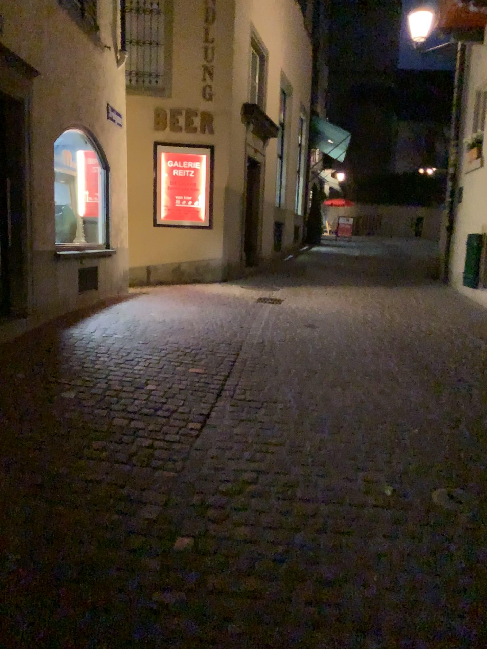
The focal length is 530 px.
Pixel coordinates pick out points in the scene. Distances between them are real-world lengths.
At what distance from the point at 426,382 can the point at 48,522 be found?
9.88 ft

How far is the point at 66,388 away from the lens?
3.64 meters

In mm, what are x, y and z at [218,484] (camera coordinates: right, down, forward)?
(-117, 801, 2564)

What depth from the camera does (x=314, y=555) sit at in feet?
6.72

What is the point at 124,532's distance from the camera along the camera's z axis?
85.0 inches

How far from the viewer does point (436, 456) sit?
288 cm

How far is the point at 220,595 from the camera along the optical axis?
1820 millimetres

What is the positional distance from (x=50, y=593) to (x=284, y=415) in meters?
1.92

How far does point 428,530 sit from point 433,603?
46 centimetres

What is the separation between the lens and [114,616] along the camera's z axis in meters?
1.72

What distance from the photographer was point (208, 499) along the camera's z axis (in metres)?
2.43

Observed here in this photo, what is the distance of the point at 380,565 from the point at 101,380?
2.45m

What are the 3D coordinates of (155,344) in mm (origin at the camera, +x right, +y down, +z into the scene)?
(-800, 250, 4875)

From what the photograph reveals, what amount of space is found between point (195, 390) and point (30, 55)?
3292 millimetres

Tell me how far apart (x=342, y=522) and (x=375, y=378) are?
6.98 feet

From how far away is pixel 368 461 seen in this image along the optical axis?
111 inches

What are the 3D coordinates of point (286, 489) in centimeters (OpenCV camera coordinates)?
(21, 81, 253)

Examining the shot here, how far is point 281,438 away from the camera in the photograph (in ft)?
10.2
